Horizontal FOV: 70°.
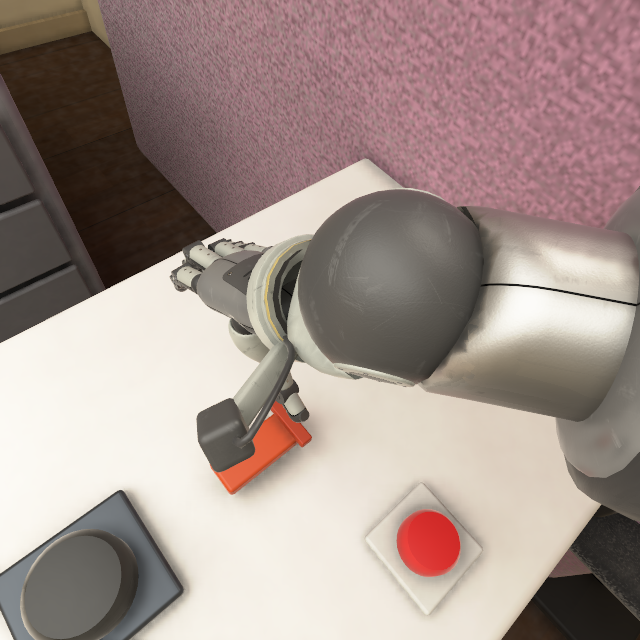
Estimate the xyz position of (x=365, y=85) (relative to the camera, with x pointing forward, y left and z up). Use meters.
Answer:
(0.722, -0.071, 0.368)

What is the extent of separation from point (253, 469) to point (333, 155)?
0.623 m

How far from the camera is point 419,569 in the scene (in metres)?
0.438

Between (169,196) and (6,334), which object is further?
(169,196)

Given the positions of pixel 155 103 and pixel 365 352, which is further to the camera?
pixel 155 103

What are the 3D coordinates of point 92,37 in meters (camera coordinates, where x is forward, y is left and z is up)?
(2.296, 1.135, 1.409)

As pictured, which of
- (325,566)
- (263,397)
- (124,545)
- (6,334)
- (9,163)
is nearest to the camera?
(263,397)

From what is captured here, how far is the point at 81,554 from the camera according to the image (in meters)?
0.402

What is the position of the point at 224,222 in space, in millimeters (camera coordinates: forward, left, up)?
(1475, 306, 313)

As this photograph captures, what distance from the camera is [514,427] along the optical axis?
56.1 cm

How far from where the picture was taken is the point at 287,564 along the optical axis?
1.499ft

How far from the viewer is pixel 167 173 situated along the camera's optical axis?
165.2cm

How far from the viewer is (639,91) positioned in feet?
1.488

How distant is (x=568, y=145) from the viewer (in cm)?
53.2

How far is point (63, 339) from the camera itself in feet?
1.843

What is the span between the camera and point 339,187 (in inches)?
29.83

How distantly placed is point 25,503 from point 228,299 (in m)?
0.369

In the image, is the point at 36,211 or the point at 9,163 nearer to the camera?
the point at 9,163

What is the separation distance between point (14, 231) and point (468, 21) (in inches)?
33.57

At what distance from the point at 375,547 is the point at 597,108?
51.4 cm

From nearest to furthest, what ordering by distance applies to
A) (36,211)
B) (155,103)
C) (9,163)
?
(9,163) → (36,211) → (155,103)

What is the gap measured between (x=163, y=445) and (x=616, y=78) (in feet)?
1.991

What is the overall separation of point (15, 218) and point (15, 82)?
165.6cm
